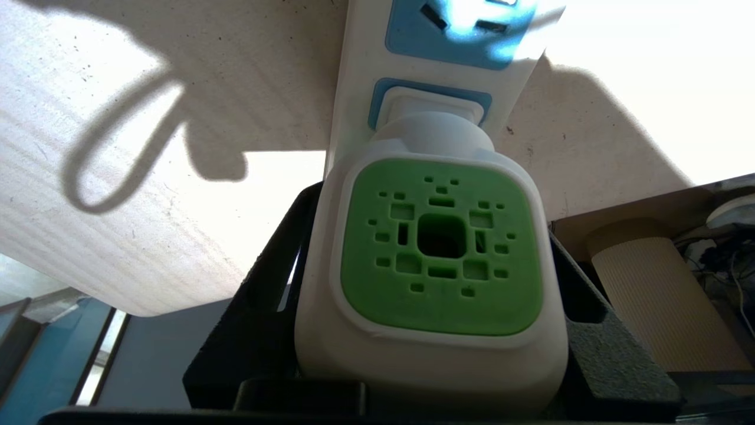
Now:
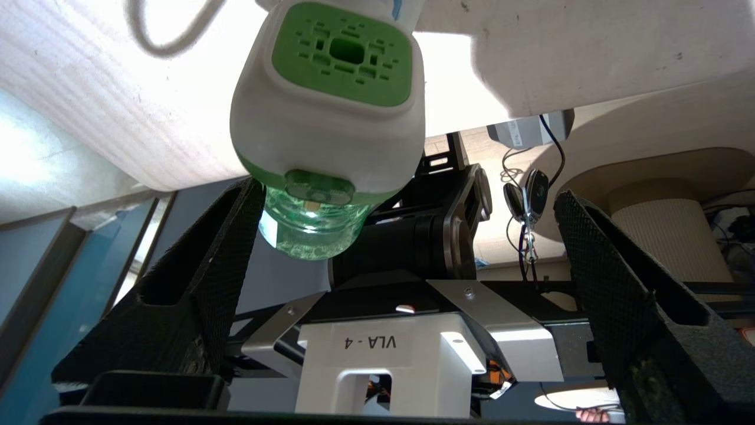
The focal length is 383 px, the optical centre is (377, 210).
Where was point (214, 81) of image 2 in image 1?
[156, 229]
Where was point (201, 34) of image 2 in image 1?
[129, 189]
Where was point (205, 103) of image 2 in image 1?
[150, 249]
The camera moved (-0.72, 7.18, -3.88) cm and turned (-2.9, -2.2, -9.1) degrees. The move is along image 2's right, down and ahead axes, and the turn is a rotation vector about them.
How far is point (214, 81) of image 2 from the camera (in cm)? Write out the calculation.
Match in image 1: (156, 229)
Lens distortion: small
With the camera's turn undone = (156, 229) rotated by (2.9, 2.2, 9.1) degrees = (176, 176)
Disparity in y = 176 - 81 = 95 px
Pixels from centre = 176 - 210 = -34 px
Depth = (focal length × move down - pixels from centre × move ahead) / disparity = (383 × 7.18 - (-34) × (-3.88)) / 95 = (2749.94 - 131.92) / 95 = 2618.02 / 95 = 27.6 cm
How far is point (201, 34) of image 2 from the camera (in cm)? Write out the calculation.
Match in image 1: (129, 189)
Lens distortion: small
With the camera's turn undone = (129, 189) rotated by (2.9, 2.2, 9.1) degrees = (156, 133)
Disparity in y = 133 - 34 = 99 px
Pixels from centre = 133 - 210 = -77 px
Depth = (focal length × move down - pixels from centre × move ahead) / disparity = (383 × 7.18 - (-77) × (-3.88)) / 99 = (2749.94 - 298.76) / 99 = 2451.18 / 99 = 24.8 cm
